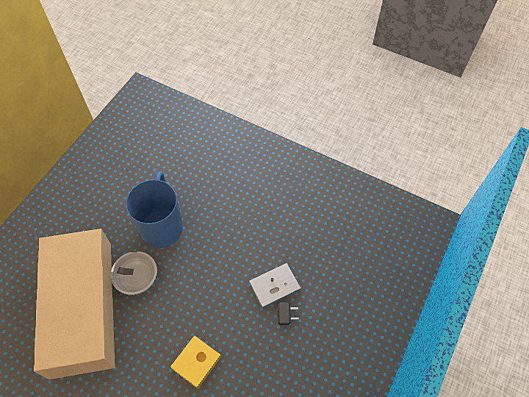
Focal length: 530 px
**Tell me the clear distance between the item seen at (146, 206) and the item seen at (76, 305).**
about 5.8 cm

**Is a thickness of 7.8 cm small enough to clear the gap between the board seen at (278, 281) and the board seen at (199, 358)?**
yes

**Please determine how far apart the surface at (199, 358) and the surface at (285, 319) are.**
about 16.7 cm

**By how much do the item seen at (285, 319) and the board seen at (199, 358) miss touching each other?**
about 11.7 cm

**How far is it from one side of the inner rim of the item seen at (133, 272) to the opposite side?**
about 7.8 cm

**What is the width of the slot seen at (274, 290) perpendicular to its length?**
about 1.0 cm

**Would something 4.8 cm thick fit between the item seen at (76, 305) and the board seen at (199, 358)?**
yes

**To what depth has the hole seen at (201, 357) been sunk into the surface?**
about 1.3 cm

